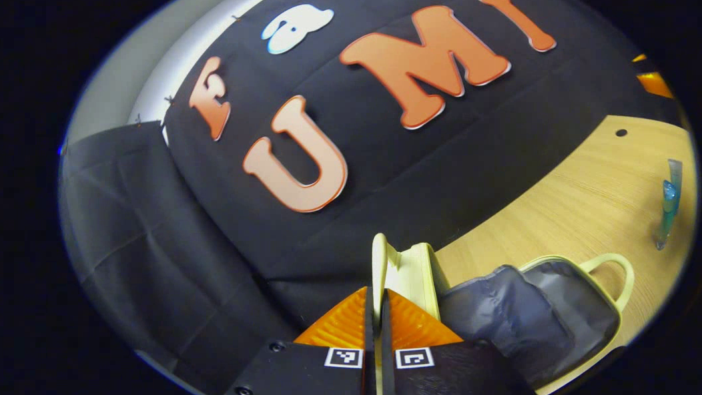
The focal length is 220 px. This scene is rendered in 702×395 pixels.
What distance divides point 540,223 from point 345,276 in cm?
70.8

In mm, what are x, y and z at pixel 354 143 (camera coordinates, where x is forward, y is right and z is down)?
(585, 8, -172)

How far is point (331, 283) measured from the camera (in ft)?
2.651

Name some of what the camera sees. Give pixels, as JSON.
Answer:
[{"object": "suitcase", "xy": [550, 326]}]

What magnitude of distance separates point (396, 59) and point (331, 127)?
295 millimetres

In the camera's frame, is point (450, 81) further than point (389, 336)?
Yes

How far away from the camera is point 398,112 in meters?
0.532

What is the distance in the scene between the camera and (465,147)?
545 mm

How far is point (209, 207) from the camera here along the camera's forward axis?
759mm

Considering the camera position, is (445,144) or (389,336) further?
(445,144)

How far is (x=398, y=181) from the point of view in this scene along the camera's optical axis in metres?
0.622

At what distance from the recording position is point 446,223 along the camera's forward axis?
66.4 cm

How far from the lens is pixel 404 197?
64.2 cm

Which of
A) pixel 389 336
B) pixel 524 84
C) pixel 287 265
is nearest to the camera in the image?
pixel 389 336

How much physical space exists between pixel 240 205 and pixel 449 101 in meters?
0.797

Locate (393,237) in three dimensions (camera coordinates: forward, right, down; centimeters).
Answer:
(71.3, 14.4, 15.9)

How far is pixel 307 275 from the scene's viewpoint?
805 mm

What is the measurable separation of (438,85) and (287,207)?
0.636 m
